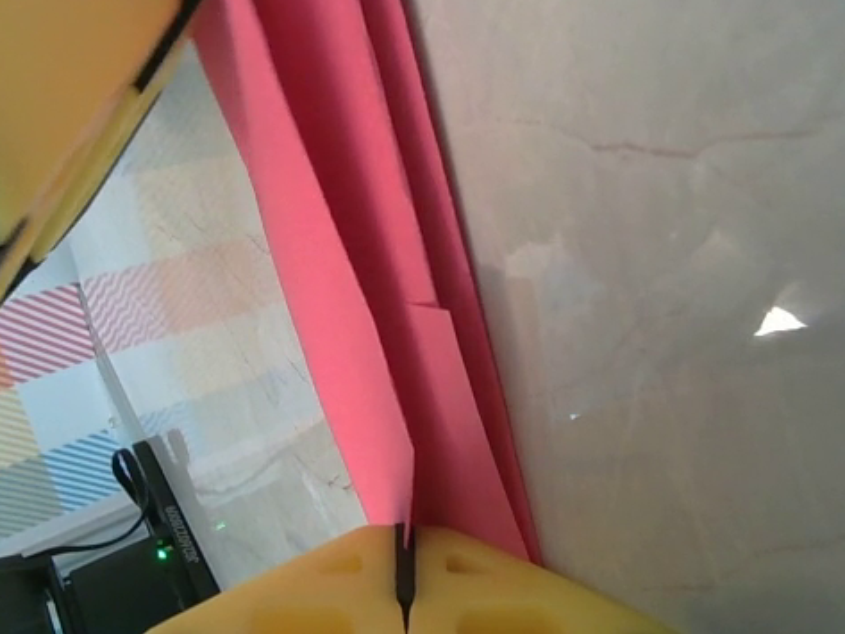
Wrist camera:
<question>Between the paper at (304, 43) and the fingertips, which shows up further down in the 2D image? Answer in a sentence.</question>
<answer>The fingertips are further down in the 2D image.</answer>
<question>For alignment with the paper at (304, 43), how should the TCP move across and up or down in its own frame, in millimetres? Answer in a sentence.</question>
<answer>Aligning the claw with the paper at (304, 43) in the end effector's frame takes 12 millimetres to the left and 63 millimetres up.</answer>
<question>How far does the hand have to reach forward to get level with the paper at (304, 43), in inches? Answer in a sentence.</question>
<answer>In the pointing direction, the distance still to close between the jaws and the paper at (304, 43) is 0.7 inches.</answer>
